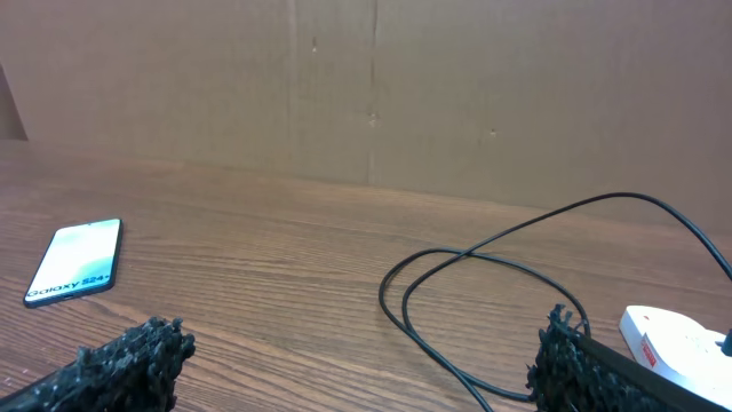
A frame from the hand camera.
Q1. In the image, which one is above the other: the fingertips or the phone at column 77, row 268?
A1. The phone at column 77, row 268.

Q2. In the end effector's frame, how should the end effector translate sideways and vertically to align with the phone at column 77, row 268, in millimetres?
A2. Left 319 mm / down 163 mm.

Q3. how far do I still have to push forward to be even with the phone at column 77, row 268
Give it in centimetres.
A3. 26.8 cm.

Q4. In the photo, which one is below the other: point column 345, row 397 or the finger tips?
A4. Point column 345, row 397.

